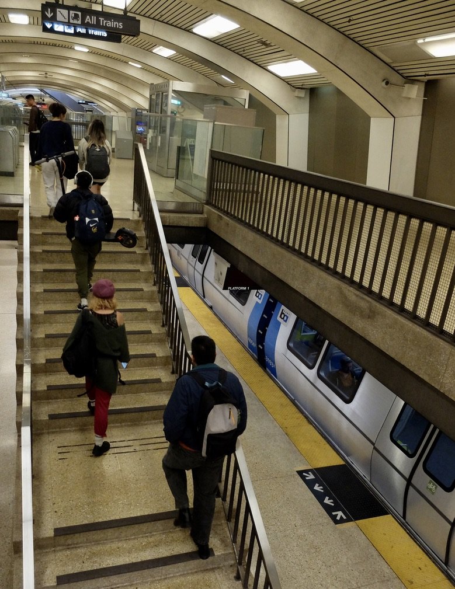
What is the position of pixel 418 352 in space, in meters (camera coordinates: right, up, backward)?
(1.50, -0.45, -4.21)

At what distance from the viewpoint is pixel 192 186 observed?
930cm

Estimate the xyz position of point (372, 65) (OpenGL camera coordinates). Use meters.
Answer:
(2.92, 4.63, -10.82)

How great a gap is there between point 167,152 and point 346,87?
4208 mm

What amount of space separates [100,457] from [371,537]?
3.30 m

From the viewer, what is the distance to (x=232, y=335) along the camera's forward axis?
479 inches

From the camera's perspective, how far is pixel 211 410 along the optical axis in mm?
3463

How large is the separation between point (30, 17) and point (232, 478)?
18.2 m

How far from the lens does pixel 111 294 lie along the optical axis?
431 centimetres

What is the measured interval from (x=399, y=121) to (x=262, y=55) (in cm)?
542

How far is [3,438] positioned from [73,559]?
388 centimetres

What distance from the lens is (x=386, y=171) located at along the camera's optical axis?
11547mm

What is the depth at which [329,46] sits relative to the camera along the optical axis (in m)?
10.7

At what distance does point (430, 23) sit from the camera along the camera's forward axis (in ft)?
28.1

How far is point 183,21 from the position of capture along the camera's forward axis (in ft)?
48.5

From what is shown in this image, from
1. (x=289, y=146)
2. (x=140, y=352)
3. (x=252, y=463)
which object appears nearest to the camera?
(x=140, y=352)

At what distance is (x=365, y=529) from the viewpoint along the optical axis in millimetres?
6141

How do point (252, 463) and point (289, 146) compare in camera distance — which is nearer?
point (252, 463)

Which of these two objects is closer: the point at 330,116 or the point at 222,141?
the point at 222,141

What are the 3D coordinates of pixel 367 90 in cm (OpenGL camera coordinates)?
(283, 415, -1088)

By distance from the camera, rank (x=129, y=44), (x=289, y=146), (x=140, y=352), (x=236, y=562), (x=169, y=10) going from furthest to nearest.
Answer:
(x=129, y=44) → (x=289, y=146) → (x=169, y=10) → (x=140, y=352) → (x=236, y=562)

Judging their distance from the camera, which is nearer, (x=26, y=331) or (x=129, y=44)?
(x=26, y=331)

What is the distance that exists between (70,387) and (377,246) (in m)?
3.21
